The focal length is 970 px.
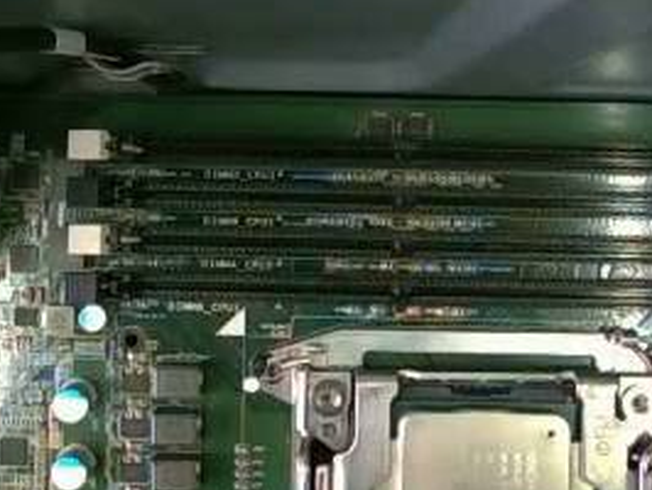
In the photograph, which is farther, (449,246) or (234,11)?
(449,246)

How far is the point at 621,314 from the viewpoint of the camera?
0.751ft

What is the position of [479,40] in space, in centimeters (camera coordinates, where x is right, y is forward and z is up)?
(2.6, 16.6, 3.5)

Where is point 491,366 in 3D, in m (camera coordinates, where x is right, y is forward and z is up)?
(0.037, 0.226, -0.027)

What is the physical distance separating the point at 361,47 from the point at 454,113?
53 mm

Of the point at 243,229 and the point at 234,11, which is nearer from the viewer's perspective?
the point at 234,11

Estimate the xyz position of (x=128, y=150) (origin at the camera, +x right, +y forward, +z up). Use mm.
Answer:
(-44, 212, 21)

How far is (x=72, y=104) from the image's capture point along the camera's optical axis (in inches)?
8.54

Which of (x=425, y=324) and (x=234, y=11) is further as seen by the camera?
(x=425, y=324)

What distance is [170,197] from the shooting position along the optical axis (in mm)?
218

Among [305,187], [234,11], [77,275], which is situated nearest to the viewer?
[234,11]

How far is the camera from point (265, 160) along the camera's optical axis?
0.723ft

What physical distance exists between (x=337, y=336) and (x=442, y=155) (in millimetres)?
48

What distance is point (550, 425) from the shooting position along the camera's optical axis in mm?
221

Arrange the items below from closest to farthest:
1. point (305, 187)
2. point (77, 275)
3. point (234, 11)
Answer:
1. point (234, 11)
2. point (77, 275)
3. point (305, 187)

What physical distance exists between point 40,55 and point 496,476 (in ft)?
0.435

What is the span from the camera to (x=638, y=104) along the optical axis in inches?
8.76

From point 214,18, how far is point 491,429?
113 millimetres

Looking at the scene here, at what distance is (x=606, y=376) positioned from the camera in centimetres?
22.4

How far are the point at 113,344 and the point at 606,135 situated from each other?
0.401ft

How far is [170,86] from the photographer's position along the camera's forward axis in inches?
8.41

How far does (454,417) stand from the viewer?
21.9 centimetres
